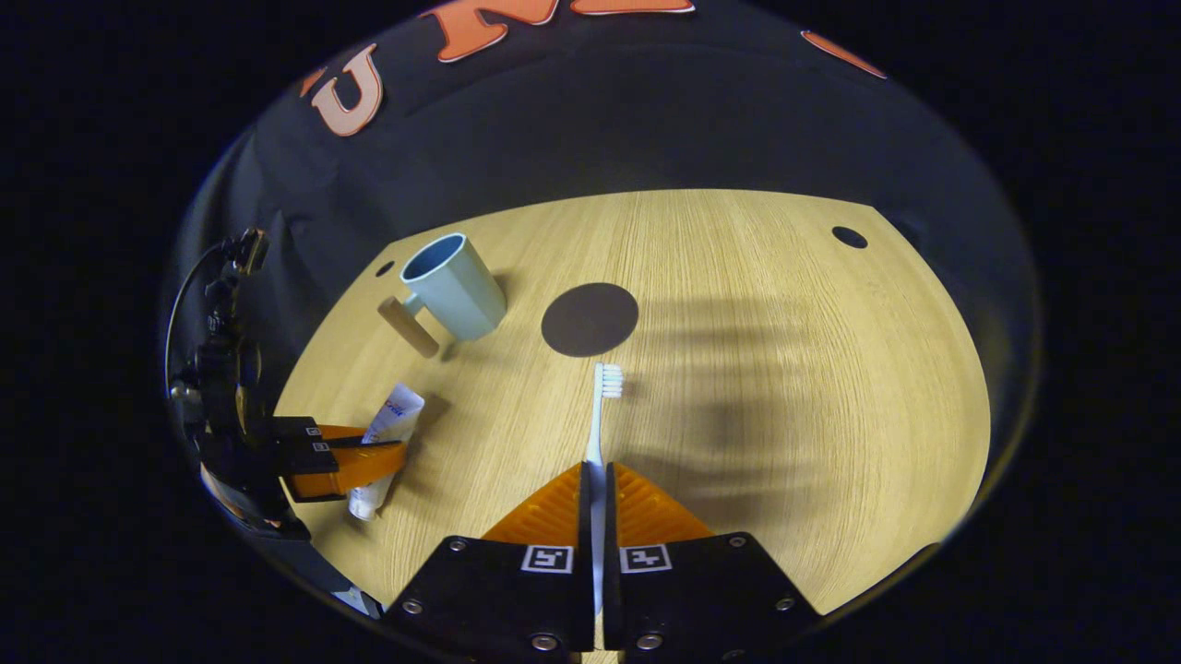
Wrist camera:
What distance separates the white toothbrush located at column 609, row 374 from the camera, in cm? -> around 17.8 cm
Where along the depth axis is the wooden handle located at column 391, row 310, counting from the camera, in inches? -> around 8.0 in
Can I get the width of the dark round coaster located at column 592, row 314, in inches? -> around 3.5 in
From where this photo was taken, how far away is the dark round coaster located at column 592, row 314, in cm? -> around 27.0 cm
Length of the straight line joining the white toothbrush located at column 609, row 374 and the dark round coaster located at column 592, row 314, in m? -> around 0.105 m
